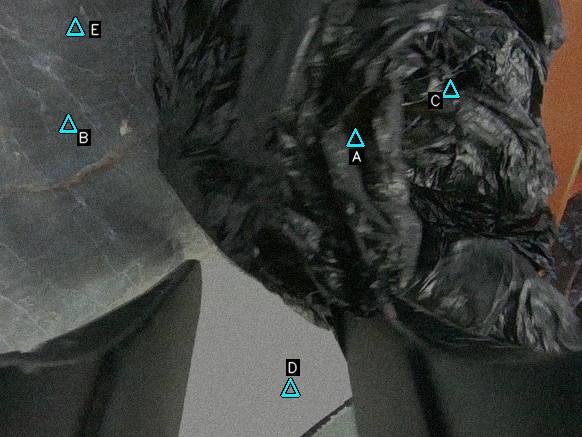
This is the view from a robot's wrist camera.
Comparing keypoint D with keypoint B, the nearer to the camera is keypoint B.
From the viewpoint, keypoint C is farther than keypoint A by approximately 3 centimeters.
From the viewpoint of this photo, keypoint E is 11 centimeters away.
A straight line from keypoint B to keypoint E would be 3 centimeters long.
